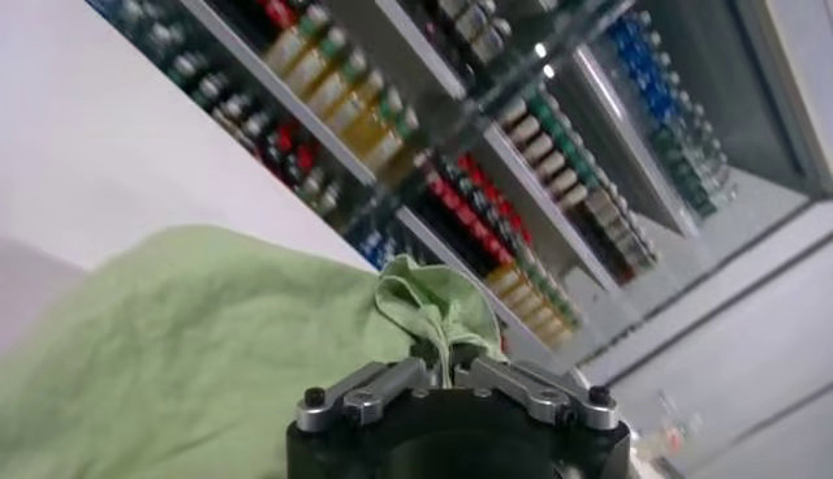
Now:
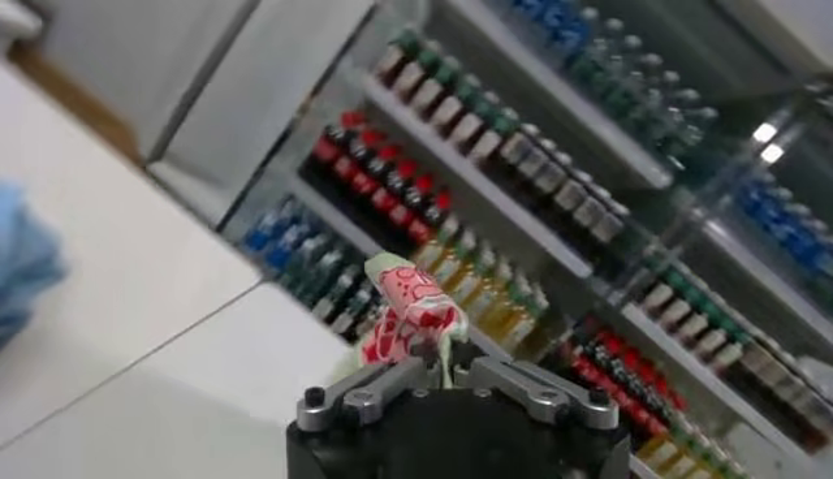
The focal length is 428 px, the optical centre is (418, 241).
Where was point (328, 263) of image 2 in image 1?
[162, 40]
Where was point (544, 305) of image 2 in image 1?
[414, 125]
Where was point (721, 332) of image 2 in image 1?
[575, 172]
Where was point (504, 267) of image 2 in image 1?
[376, 76]
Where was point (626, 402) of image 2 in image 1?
[481, 232]
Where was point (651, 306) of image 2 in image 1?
[517, 139]
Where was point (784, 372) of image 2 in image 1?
[616, 215]
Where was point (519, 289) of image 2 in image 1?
[390, 103]
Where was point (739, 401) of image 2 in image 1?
[577, 238]
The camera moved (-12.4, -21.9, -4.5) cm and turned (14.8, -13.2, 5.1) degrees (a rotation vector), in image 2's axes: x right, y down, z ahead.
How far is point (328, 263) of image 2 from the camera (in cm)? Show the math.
In image 1: (162, 40)
Lens distortion: small
Corrected for the turn = (162, 40) rotated by (-14.8, 13.2, -5.1) degrees = (285, 191)
Shift in y = 191 − 263 = -72 px
Pixels from centre = 191 − 241 = -50 px
Depth = (focal length × move down − pixels from centre × move ahead) ÷ shift = (428 × (-21.9) − (-50) × (-4.5)) ÷ (-72) = (-9373.2 − 225) ÷ (-72) = -9598.2 ÷ (-72) = 133.3 cm
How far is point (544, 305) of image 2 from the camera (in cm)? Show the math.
In image 1: (414, 125)
Lens distortion: small
Corrected for the turn = (414, 125) rotated by (-14.8, 13.2, -5.1) degrees = (508, 234)
Shift in y = 234 − 305 = -71 px
Pixels from centre = 234 − 241 = -7 px
Depth = (focal length × move down − pixels from centre × move ahead) ÷ shift = (428 × (-21.9) − (-7) × (-4.5)) ÷ (-71) = (-9373.2 − 31.5) ÷ (-71) = -9404.7 ÷ (-71) = 132.5 cm
